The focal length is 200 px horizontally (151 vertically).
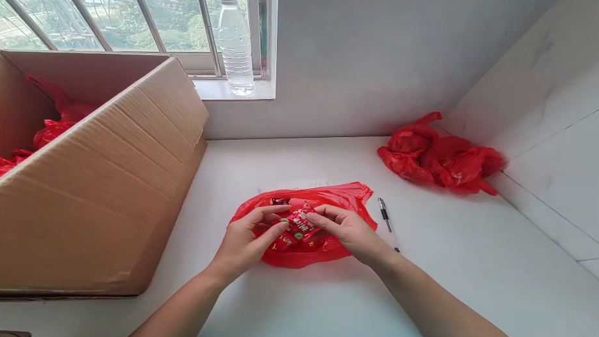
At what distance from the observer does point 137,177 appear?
227 millimetres

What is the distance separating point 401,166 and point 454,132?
276mm

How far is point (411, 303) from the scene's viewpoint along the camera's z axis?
0.275 metres

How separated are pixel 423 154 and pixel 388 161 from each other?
0.401 feet

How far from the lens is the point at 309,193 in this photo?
1.276ft

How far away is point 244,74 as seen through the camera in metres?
0.463

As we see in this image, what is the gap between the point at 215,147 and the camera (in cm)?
57.0

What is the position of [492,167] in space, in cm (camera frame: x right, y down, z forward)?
(46.7, -0.2, 55.0)

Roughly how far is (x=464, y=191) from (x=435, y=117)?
0.953 feet

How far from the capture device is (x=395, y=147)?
57.1 centimetres

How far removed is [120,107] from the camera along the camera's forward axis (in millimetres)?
219

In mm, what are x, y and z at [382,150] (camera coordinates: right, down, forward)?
(227, -65, 592)

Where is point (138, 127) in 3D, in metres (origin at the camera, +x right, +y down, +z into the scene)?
(-0.203, -0.068, 0.239)

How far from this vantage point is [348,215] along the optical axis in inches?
12.55

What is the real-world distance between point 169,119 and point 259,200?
229 millimetres

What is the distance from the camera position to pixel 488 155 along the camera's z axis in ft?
1.771
